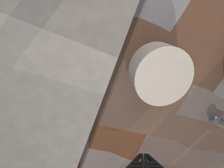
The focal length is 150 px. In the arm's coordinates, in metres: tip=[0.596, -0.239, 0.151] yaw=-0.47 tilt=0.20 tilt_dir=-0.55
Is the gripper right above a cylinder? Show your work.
Cylinder: pixel (160, 73)
Spot straight below the gripper: (131, 119)
Gap right in the picture ≈ 0.020 m
Gap up in the picture ≈ 0.067 m
Picture right, in the arm's axes = (cos(yaw), sin(yaw)) = (cos(-0.47), sin(-0.47)) = (0.892, -0.453)
Picture up, in the arm's axes = (-sin(yaw), cos(yaw)) = (0.453, 0.892)
Move = gap right × picture right + gap up × picture up = 0.020 × (0.892, -0.453) + 0.067 × (0.453, 0.892) = (0.048, 0.051) m
New position = tip + move = (0.596, -0.239) + (0.048, 0.051) = (0.644, -0.188) m
Length of the move = √(0.048² + 0.051²) = 0.070 m
Lined up (within 0.02 m)? 0.070 ≥ 0.02, so no
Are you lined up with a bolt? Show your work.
Bolt: pixel (218, 119)
Spot straight below the gripper: (131, 119)
Gap right in the picture ≈ 0.111 m
Gap up in the picture ≈ -0.006 m
Picture right, in the arm's axes = (cos(yaw), sin(yaw)) = (cos(-0.47), sin(-0.47)) = (0.892, -0.453)
Picture up, in the arm's axes = (-sin(yaw), cos(yaw)) = (0.453, 0.892)
Move = gap right × picture right + gap up × picture up = 0.111 × (0.892, -0.453) + (-0.006) × (0.453, 0.892) = (0.096, -0.056) m
New position = tip + move = (0.596, -0.239) + (0.096, -0.056) = (0.692, -0.295) m
Length of the move = √(0.096² + (-0.056)²) = 0.111 m
Lined up (within 0.02 m)? 0.111 ≥ 0.02, so no
